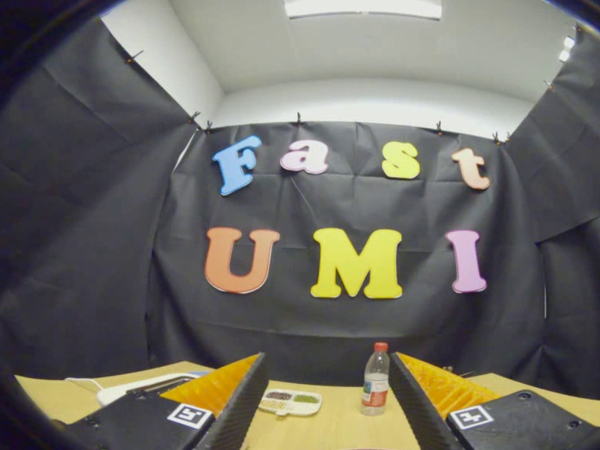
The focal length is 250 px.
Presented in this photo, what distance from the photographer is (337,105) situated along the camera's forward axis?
1.62 meters

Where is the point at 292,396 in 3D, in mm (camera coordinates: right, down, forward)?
(-45, 528, 523)

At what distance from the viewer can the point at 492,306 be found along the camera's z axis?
0.76m

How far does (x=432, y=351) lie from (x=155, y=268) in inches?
46.96

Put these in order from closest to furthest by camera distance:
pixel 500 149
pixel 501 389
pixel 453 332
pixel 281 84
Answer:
pixel 501 389
pixel 453 332
pixel 500 149
pixel 281 84

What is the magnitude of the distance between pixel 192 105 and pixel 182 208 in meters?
1.16

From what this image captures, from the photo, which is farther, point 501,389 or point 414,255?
point 414,255

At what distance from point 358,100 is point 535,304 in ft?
6.08

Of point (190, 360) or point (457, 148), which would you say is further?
point (457, 148)

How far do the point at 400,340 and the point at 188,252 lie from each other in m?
0.94

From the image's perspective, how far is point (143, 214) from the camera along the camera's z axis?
0.94m

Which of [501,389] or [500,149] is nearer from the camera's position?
[501,389]

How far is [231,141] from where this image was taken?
1.29m

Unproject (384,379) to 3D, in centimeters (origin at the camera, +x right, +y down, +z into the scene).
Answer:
(17.3, 38.9, 42.6)

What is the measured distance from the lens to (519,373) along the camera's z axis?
0.55m

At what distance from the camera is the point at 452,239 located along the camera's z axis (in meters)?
0.92

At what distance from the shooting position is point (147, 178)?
3.193 ft

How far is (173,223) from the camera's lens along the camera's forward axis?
101.2 centimetres

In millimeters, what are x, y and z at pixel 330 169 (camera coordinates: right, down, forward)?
(136, -302, 1152)

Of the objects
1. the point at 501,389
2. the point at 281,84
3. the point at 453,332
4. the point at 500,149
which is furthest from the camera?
the point at 281,84

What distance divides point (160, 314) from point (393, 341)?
93.8cm

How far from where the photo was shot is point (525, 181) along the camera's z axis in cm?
87.5

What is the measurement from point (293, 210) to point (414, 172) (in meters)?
0.61
